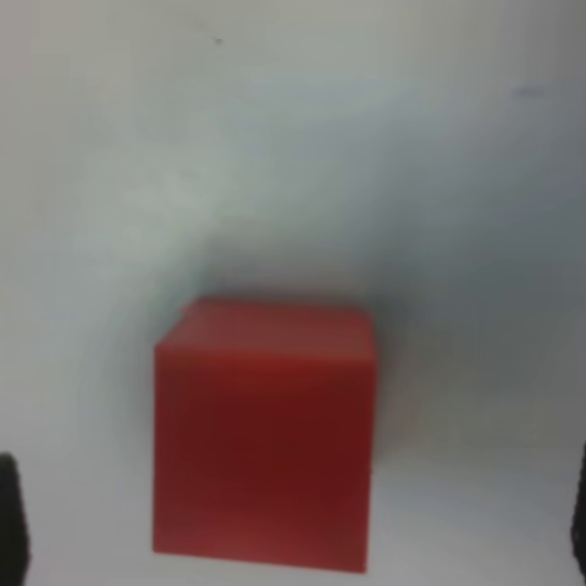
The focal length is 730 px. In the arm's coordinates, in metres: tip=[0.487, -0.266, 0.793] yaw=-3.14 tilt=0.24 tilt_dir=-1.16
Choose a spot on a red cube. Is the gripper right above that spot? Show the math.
Red cube: at (266, 427)
Spot straight below the gripper: (295, 453)
Offset right in the picture: about -0.005 m
Offset up in the picture: about 0.004 m
Picture right, in the arm's axes = (cos(yaw), sin(yaw)) = (cos(-3.14), sin(-3.14)) = (-1.000, -0.002)
Picture up, in the arm's axes = (-sin(yaw), cos(yaw)) = (0.002, -1.000)
Move = offset right * picture right + offset up * picture up = -0.005 * (-1.000, -0.002) + 0.004 * (0.002, -1.000) = (0.005, -0.004) m
Goal = tip + move = (0.487, -0.266) + (0.005, -0.004) = (0.492, -0.270) m
Length of the move = sqrt(0.005^2 + (-0.004)^2) = 0.006 m
Lined up (within 0.02 m)? 0.006 < 0.02, so yes
